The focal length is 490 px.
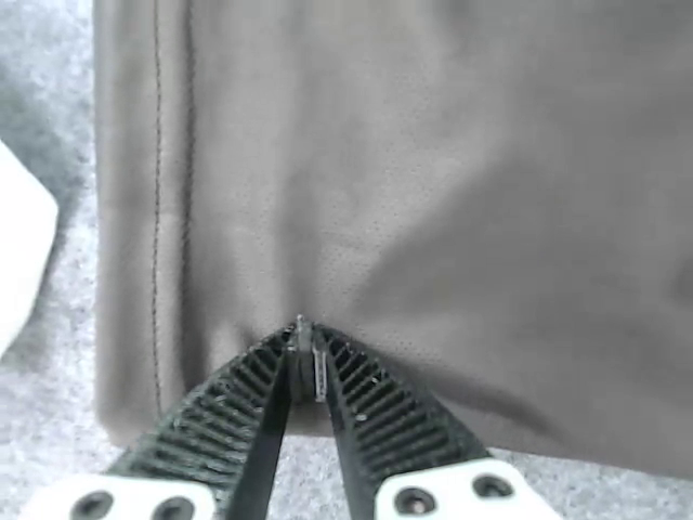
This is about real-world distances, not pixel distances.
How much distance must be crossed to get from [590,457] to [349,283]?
0.257 ft

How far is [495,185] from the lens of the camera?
0.118m

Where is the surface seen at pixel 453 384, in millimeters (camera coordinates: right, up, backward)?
(33, -36, -139)

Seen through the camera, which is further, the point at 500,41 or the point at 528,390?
the point at 528,390

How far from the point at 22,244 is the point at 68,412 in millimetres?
47

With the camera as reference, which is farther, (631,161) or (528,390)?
(528,390)

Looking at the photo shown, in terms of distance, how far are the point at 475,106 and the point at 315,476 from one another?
10.4 cm

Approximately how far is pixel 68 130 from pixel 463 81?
9.4cm

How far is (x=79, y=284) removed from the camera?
126 millimetres

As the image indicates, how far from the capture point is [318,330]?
0.445 feet

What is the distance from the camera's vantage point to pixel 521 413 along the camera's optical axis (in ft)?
0.460

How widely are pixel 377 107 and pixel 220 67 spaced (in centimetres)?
3.7

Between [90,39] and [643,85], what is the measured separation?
0.126 metres

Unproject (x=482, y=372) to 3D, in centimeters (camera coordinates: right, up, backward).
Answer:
(4.1, -3.2, -13.8)

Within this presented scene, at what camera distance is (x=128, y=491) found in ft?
0.272

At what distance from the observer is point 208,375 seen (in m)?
0.143

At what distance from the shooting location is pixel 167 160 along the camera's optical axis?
119 millimetres

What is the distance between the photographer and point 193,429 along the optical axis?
102 millimetres

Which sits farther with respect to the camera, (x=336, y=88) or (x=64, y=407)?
(x=64, y=407)

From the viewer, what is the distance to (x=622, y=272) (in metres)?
0.130

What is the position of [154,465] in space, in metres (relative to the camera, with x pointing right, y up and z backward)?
(-0.034, -0.039, -0.093)
